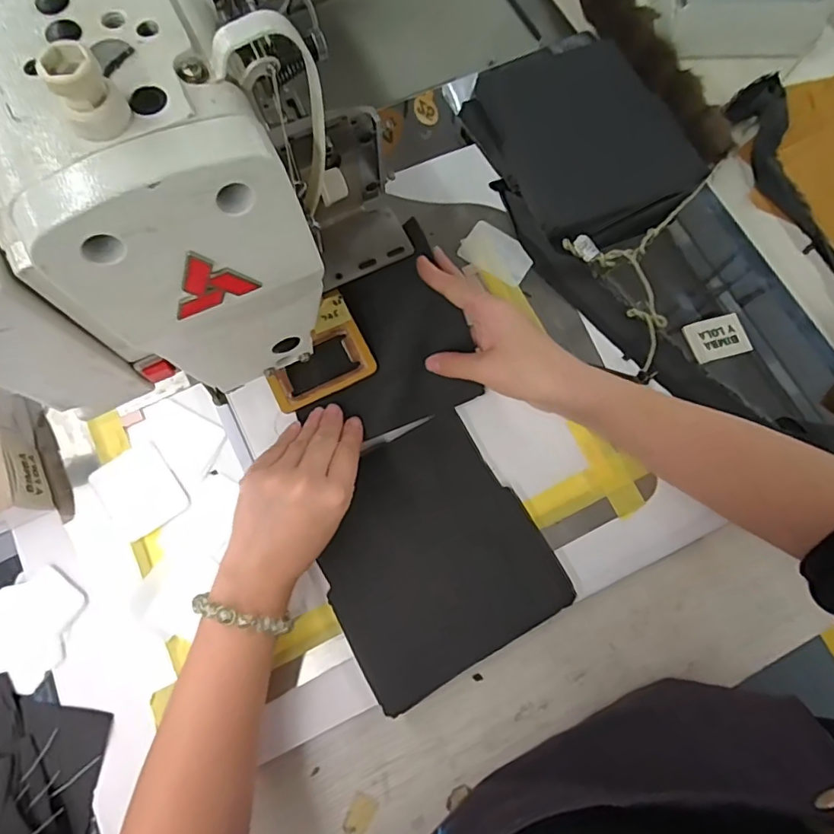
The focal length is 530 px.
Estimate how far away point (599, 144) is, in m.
0.443
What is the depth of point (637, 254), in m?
0.457
